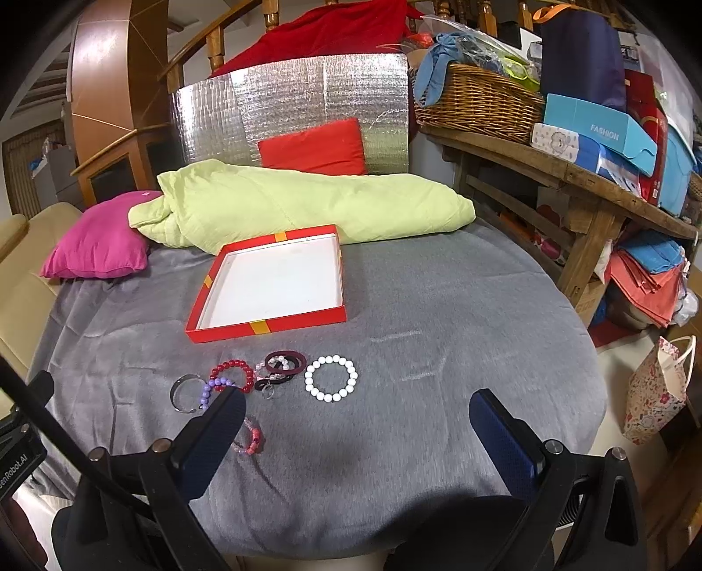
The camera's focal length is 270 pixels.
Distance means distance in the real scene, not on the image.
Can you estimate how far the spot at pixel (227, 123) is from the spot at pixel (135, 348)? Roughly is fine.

I get 964 millimetres.

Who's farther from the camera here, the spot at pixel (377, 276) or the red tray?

The spot at pixel (377, 276).

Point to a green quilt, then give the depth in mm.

(285, 202), 546 millimetres

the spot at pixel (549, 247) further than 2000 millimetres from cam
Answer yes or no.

no

